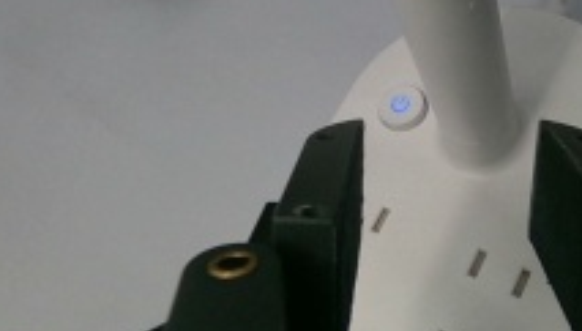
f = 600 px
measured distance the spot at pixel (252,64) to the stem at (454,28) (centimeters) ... 15
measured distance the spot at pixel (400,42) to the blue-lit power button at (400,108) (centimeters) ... 3
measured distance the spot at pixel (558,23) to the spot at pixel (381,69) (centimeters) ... 6
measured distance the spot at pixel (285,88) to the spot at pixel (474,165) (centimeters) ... 10
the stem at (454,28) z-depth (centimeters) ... 12
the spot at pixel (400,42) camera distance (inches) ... 8
